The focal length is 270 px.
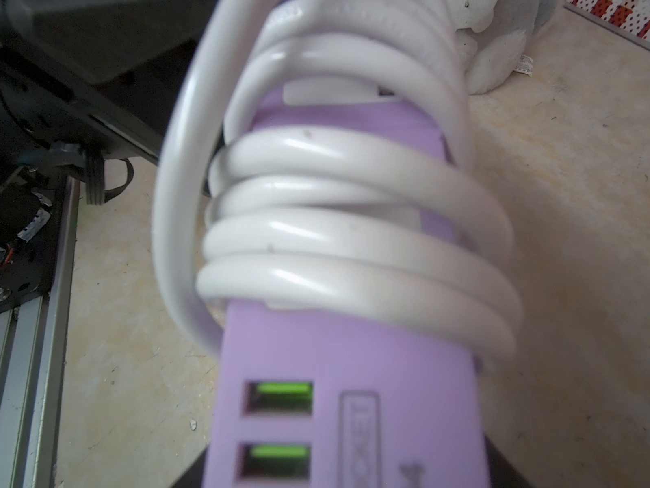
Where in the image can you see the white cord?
(330, 236)

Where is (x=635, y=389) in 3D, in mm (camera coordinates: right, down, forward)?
(212, 93, 172)

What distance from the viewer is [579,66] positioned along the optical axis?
1.020ft

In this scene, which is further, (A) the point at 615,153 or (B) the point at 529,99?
(B) the point at 529,99

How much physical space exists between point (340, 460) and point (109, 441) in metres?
0.270

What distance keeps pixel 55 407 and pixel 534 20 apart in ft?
1.904

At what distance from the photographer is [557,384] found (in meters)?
0.182

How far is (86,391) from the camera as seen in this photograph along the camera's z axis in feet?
0.819

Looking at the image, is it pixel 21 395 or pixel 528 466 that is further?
pixel 21 395

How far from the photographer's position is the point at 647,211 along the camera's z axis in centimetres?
22.0

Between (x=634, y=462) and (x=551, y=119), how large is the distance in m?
0.292

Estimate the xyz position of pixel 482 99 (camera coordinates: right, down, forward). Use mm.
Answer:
(191, -163, 315)

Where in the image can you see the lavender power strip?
[347,359]

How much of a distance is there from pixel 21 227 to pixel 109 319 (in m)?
0.159

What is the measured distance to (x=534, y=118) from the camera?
28.8 cm

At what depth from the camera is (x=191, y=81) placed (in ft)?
0.171

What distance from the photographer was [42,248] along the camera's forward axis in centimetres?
32.0

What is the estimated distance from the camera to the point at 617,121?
0.267 m

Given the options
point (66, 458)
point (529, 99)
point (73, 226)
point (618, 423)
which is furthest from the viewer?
point (73, 226)
